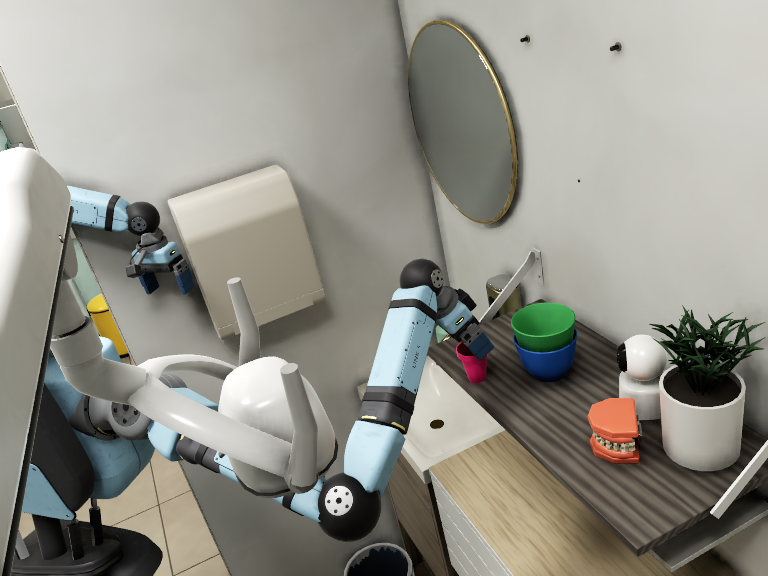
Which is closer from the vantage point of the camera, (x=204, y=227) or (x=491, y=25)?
(x=491, y=25)

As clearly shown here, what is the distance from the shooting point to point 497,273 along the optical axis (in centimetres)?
172.5

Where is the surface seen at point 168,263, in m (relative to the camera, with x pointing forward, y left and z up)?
(1.544, 0.484, 0.055)

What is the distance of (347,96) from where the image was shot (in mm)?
1718

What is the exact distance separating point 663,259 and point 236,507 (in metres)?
1.442

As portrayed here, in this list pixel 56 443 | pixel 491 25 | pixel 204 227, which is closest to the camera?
pixel 56 443

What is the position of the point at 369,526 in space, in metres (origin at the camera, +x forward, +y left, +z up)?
(1.029, 0.022, -0.357)

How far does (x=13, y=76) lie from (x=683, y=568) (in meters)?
1.645

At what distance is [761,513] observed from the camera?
1100 mm

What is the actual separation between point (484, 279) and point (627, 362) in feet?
2.368

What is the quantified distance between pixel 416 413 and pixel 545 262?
2.275 ft

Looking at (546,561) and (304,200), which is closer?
(546,561)

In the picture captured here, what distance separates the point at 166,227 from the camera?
165.3 centimetres

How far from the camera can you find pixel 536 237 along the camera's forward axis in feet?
4.874

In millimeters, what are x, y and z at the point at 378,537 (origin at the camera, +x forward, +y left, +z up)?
(2303, 18, -836)

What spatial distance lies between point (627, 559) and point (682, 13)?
988 mm

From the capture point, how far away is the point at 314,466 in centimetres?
71.7

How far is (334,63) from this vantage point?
5.497 feet

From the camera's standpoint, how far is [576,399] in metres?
1.232

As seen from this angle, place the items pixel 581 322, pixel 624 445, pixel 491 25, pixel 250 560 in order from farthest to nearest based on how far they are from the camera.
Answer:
pixel 250 560, pixel 581 322, pixel 491 25, pixel 624 445

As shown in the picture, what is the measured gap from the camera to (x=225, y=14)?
60.54 inches

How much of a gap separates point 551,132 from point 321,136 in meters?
0.647
